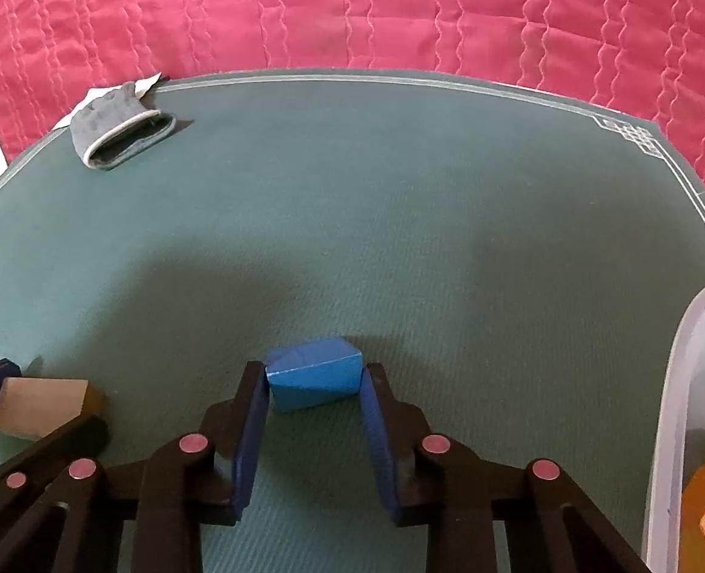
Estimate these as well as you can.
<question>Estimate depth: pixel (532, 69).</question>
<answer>about 33.4 cm</answer>
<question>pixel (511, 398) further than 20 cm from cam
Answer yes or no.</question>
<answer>no</answer>
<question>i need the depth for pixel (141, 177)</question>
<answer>about 23.9 cm</answer>
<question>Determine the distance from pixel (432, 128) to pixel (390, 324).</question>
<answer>about 18.2 cm</answer>
